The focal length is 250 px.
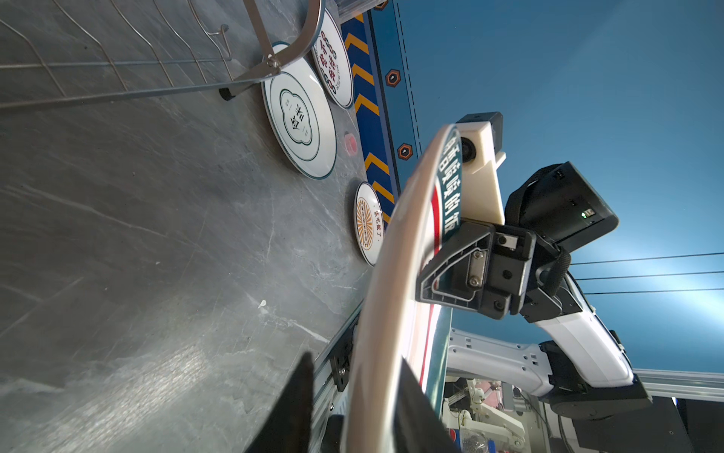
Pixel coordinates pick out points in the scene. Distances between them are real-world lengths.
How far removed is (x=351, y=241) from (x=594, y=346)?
16.11 inches

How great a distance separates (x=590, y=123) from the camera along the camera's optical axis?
1.925 feet

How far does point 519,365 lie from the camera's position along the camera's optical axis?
407 millimetres

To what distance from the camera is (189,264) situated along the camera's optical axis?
0.777 ft

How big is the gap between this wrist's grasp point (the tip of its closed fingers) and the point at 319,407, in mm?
367

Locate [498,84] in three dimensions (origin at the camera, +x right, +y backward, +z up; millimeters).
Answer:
(367, -636, 323)

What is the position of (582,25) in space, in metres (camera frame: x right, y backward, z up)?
(0.513, -0.565, 0.409)

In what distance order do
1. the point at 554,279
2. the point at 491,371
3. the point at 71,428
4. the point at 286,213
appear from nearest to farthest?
the point at 71,428 → the point at 554,279 → the point at 286,213 → the point at 491,371

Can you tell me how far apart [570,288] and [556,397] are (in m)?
0.20

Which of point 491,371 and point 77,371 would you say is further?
point 491,371

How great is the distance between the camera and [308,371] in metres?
0.08

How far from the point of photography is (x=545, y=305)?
27.2cm

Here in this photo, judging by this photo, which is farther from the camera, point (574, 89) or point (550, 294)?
point (574, 89)

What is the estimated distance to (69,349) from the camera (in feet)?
0.53

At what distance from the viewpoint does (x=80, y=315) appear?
0.549ft

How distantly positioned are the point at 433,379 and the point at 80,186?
283mm

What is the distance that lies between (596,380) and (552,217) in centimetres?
27.9

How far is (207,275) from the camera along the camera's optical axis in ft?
0.82

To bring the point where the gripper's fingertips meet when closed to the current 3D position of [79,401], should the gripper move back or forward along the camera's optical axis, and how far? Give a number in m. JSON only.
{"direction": "forward", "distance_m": 0.068}

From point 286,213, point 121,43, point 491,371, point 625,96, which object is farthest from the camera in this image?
point 625,96

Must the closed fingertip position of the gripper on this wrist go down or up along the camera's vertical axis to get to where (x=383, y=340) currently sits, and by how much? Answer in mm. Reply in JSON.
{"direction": "up", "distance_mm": 18}

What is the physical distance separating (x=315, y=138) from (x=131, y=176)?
310 mm

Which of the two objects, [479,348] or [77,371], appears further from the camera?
[479,348]

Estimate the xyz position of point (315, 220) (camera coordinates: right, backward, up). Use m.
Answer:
(-0.065, -0.445, 0.003)

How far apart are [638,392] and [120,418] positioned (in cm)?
56.4

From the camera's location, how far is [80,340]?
16.6cm

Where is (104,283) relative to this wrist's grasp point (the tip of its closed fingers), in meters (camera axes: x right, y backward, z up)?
(-0.176, -0.086, 0.010)
